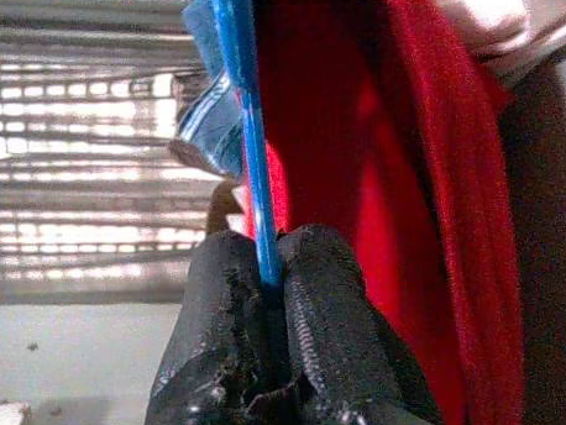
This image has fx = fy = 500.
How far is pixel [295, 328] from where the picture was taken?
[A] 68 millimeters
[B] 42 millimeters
A

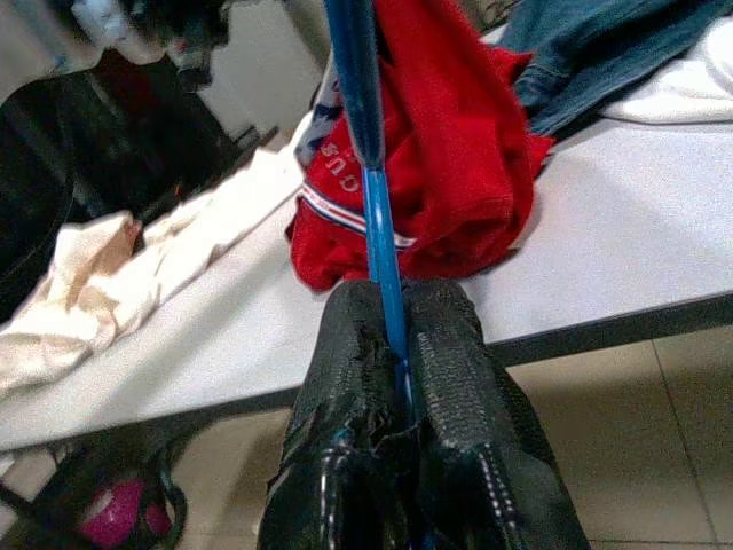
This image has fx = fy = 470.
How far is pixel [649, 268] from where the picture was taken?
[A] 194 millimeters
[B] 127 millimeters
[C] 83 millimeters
A

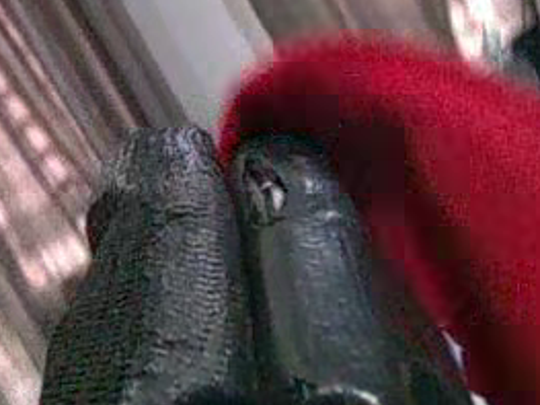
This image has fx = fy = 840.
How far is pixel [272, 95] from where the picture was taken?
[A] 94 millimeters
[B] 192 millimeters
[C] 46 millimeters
A

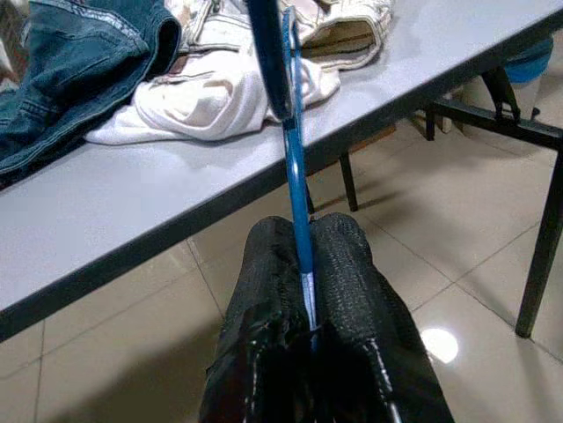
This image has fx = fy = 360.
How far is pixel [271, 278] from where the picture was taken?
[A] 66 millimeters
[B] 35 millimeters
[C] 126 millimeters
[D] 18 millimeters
A

